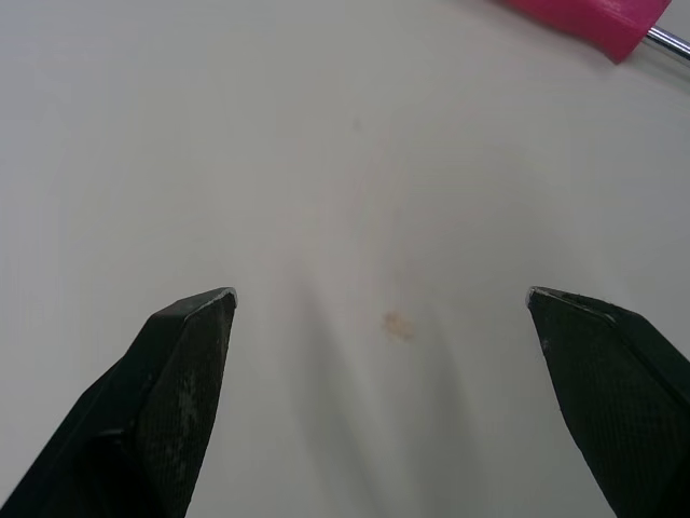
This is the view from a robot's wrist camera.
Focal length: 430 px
Distance of pixel (318, 359) from the lens? Roughly is fine.
Answer: 154 millimeters.
Distance of pixel (335, 490) from the lens? Roughly is fine.
Answer: 142 millimeters.
Distance of pixel (615, 413) from the lens? Roughly is fine.
Answer: 70 millimeters.
Distance of pixel (616, 26) from the lens? Roughly is fine.
Answer: 149 millimeters.
Distance of pixel (352, 332) from the lens? Roughly is fine.
Answer: 154 millimeters.
Distance of pixel (364, 354) from the lens? Roughly is fine.
Answer: 152 millimeters.
distance from camera to pixel (163, 387)? Roughly is fine.
Answer: 62 millimeters.
